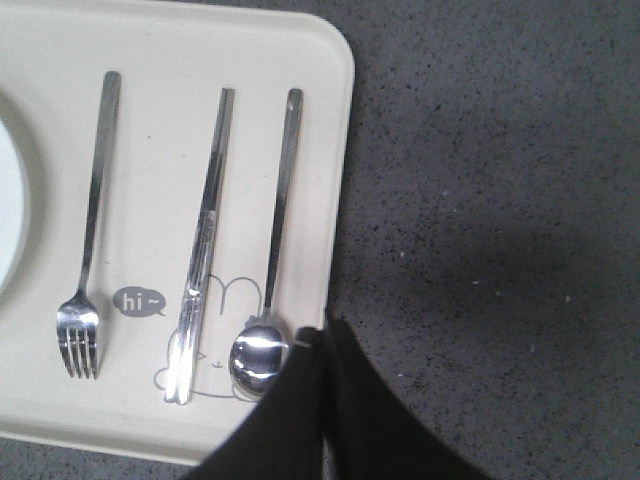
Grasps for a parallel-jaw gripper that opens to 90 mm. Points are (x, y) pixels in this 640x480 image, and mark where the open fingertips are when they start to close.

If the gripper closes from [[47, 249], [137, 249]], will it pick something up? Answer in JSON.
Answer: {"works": false, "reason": "slips"}

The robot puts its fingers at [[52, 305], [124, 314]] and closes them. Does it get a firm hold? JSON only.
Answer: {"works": true}

